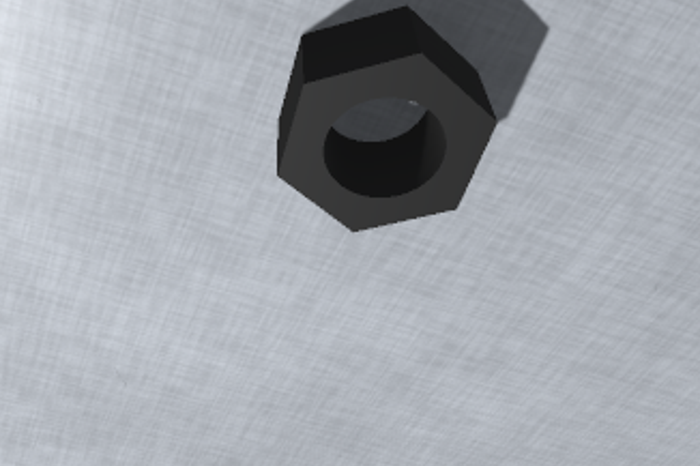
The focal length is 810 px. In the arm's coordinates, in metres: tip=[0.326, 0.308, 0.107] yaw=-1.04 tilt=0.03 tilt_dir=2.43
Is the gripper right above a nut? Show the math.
Nut: pixel (394, 164)
Where the gripper would land: (315, 120)
Offset right in the picture ≈ 0.017 m
Offset up in the picture ≈ -0.018 m
Picture right, in the arm's axes = (cos(yaw), sin(yaw)) = (cos(-1.04), sin(-1.04)) = (0.506, -0.862)
Picture up, in the arm's axes = (-sin(yaw), cos(yaw)) = (0.862, 0.506)
Move = offset right × picture right + offset up × picture up = 0.017 × (0.506, -0.862) + (-0.018) × (0.862, 0.506) = (-0.007, -0.024) m
New position = tip + move = (0.326, 0.308) + (-0.007, -0.024) = (0.319, 0.284) m
Length of the move = √((-0.007)² + (-0.024)²) = 0.025 m
Lined up (within 0.02 m)? 0.025 ≥ 0.02, so no
